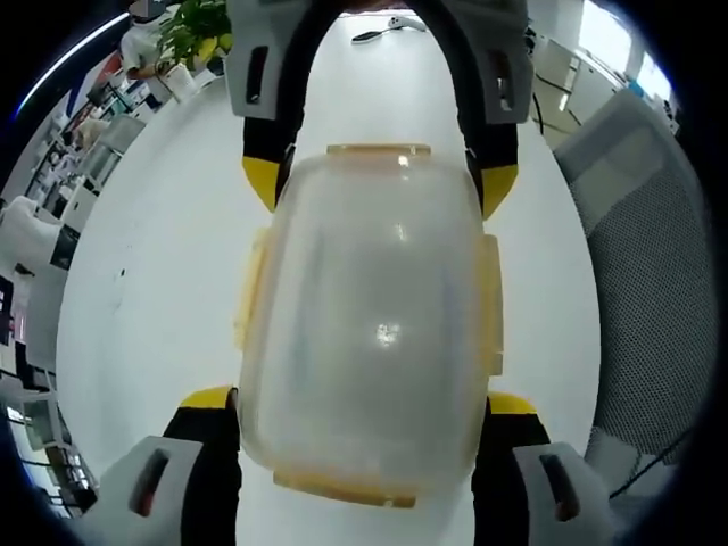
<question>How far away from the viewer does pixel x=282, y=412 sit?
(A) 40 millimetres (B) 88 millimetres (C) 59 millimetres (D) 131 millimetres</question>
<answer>B</answer>
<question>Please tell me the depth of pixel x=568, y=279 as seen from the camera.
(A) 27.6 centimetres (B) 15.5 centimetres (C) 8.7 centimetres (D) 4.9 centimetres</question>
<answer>B</answer>
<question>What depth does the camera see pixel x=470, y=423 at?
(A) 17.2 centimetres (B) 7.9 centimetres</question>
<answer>B</answer>
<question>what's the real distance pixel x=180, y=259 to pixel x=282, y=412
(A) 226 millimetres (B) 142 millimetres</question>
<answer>A</answer>
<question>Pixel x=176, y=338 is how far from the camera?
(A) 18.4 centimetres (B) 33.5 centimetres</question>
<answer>A</answer>
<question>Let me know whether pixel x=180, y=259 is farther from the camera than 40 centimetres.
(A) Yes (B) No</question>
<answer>B</answer>
